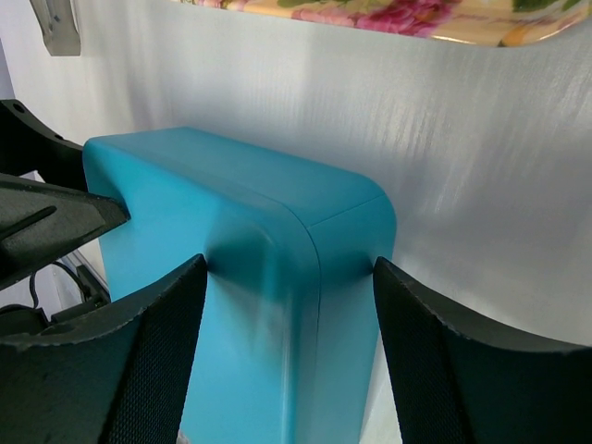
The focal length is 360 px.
Input: Which one is farther, camera-wise: point 167,104 or point 241,47? Use a full sentence.
Output: Between point 167,104 and point 241,47, the greater distance from the camera belongs to point 167,104.
Input: Which sits further from the lens, point 202,390 or point 453,415? Use a full sentence.
Output: Between point 453,415 and point 202,390, the more distant from the lens is point 202,390.
Input: Estimate the camera's range to point 60,277. Use a full sentence.
Output: Point 60,277 is at a depth of 70.0 cm.
Input: Which is closer to the camera if you compare point 406,248 and point 7,187? Use a full sentence.
Output: Of point 406,248 and point 7,187, the shallower in depth is point 406,248.
